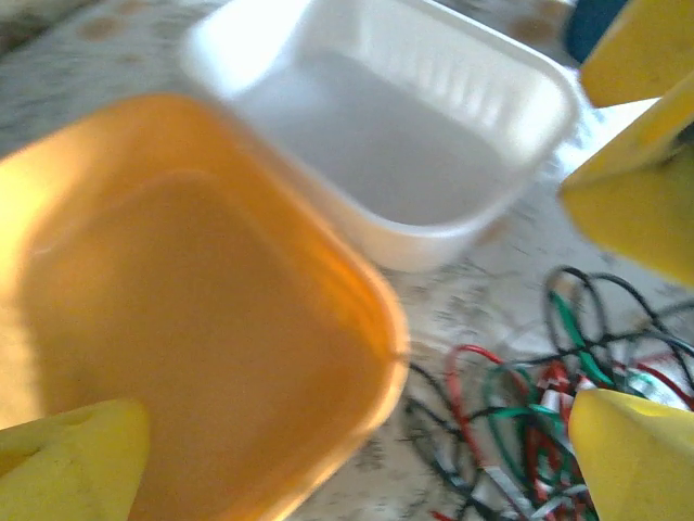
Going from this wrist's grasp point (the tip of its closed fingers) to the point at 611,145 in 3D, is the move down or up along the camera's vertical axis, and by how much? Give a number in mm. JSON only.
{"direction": "up", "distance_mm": 57}

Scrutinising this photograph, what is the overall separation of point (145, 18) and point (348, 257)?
0.382 meters

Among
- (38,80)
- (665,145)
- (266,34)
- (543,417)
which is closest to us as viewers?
(665,145)

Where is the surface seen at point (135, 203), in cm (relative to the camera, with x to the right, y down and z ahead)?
(-15.1, -4.0, 29.3)

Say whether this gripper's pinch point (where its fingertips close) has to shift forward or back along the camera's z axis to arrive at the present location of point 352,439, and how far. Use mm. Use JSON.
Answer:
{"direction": "forward", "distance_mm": 60}

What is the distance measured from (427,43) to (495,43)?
0.059 metres

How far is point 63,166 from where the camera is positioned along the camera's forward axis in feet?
0.843

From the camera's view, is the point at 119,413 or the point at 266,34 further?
the point at 266,34

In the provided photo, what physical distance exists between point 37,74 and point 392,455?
437 millimetres

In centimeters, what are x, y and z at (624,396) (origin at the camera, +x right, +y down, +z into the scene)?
(5.5, 2.7, 8.4)

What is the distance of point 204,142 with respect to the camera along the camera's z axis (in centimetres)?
27.3

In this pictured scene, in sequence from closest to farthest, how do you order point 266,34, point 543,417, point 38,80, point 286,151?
1. point 543,417
2. point 286,151
3. point 266,34
4. point 38,80

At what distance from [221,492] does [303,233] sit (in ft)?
0.439

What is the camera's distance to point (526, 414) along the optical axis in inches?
8.13

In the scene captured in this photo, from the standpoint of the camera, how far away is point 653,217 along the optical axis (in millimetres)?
74

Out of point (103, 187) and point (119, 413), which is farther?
point (103, 187)

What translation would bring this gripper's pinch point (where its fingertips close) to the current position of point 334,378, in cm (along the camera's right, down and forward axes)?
(-1.1, 2.9, 13.5)

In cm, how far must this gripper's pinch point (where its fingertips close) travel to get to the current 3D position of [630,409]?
5.3

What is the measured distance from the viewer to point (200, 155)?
29.1cm

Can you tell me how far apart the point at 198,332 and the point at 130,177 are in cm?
13.0

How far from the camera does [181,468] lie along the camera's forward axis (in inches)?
8.31

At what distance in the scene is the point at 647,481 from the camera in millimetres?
70

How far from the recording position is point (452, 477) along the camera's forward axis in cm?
20.4

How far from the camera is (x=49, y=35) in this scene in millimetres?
408

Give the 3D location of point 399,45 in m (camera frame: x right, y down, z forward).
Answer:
(0.039, -0.173, 0.336)

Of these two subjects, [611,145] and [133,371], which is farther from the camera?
[133,371]

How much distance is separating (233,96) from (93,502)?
0.313 metres
